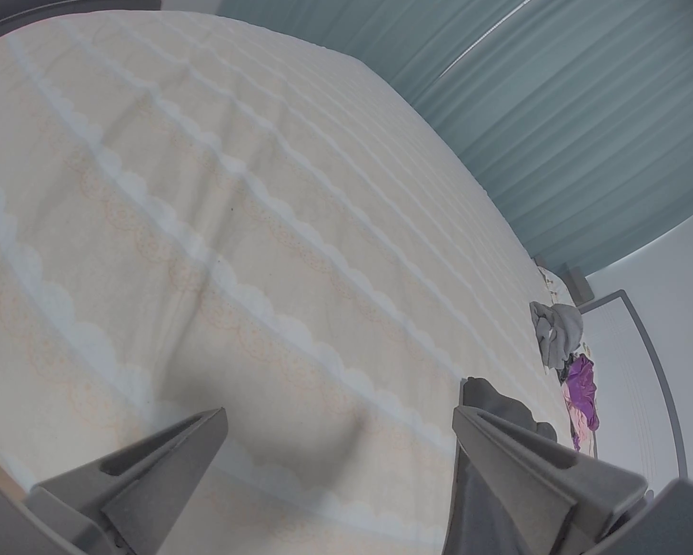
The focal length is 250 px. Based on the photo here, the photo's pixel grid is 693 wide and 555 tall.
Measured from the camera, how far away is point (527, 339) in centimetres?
45.9

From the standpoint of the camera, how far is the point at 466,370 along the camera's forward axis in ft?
0.808

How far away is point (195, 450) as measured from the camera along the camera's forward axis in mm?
63

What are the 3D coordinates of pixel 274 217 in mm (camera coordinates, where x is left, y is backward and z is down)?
(53, -177, -45)

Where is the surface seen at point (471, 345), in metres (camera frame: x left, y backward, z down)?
(-0.154, -0.278, 0.082)

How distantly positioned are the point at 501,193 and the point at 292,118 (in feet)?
5.250

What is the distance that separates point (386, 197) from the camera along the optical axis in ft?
1.024

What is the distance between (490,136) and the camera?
123.1 centimetres

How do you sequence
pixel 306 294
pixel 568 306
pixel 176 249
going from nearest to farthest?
pixel 176 249 < pixel 306 294 < pixel 568 306

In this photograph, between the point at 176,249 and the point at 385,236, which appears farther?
the point at 385,236

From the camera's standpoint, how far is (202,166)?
6.12 inches

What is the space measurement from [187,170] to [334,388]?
0.177m

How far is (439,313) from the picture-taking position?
26.0 cm

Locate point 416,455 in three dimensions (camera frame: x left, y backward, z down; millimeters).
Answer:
(-53, -153, 131)

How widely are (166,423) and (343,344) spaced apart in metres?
0.113

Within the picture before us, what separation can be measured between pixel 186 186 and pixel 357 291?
5.72 inches

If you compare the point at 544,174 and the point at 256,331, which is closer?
the point at 256,331

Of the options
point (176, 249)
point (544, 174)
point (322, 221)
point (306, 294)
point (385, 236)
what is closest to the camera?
point (176, 249)

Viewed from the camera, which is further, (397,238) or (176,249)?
(397,238)

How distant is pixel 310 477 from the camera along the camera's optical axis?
0.105 metres

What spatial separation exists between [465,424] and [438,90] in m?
1.647

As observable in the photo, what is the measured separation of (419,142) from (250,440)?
75.5cm

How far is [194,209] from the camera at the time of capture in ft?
0.450
